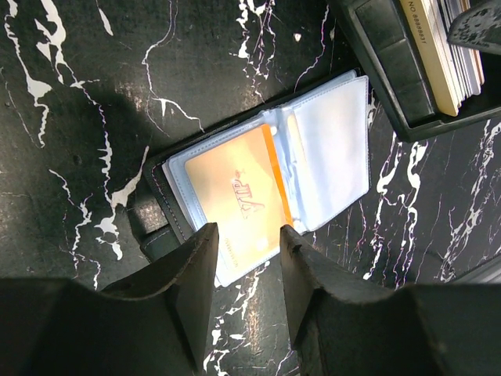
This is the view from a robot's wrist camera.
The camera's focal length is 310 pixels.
Prompt: how far is the gold credit card located at (x=236, y=178) away from the gripper tips
[cm] Leave out the unit.
Response: 3.7

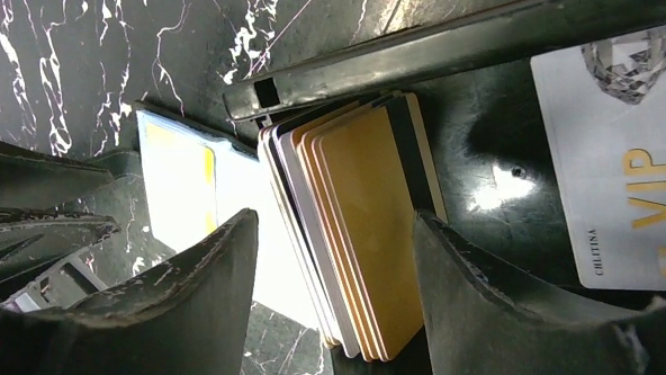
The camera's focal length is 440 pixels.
Prompt: how far is the white VIP card located at (x=619, y=98) away from the gripper tips
[cm] Leave out the unit.
Response: 9.8

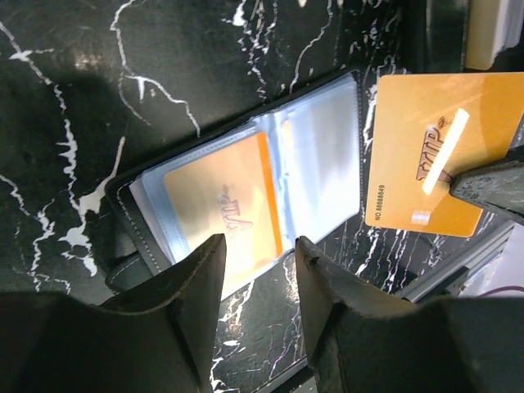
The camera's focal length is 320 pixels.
Prompt: how far is the orange-gold credit card located at (x=443, y=126) away from the gripper tips
[cm] Leave out the unit.
Response: 9.3

